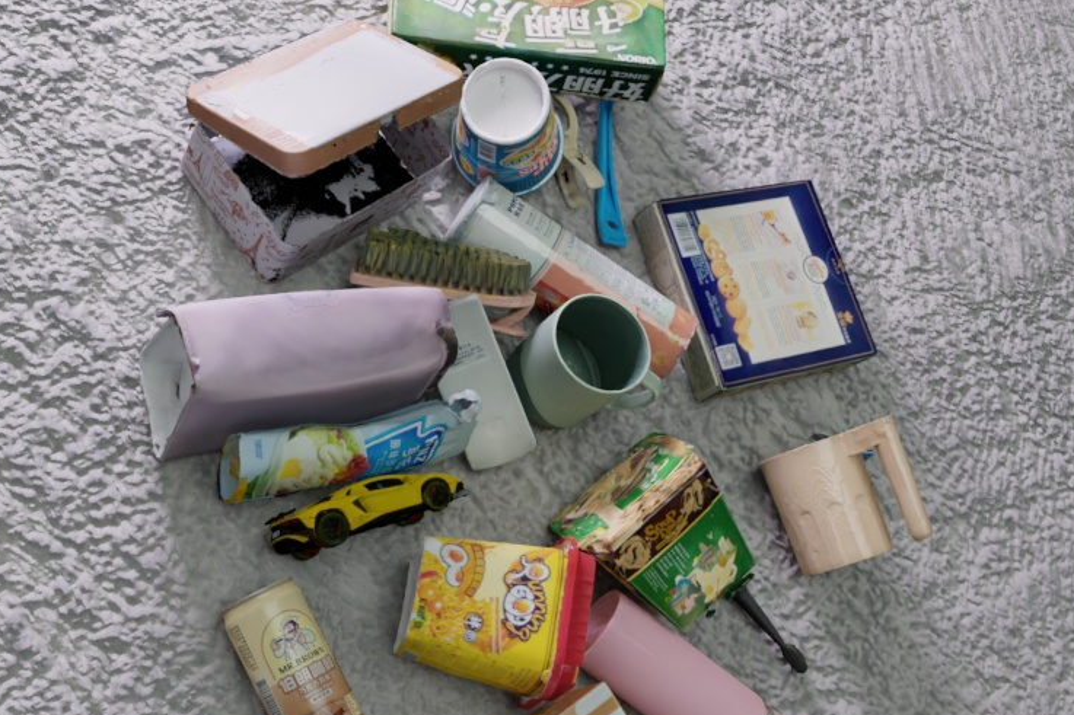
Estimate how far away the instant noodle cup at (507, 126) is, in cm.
109.2
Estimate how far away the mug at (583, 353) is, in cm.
106.3
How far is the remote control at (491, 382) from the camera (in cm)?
103.2
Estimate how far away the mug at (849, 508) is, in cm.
111.6
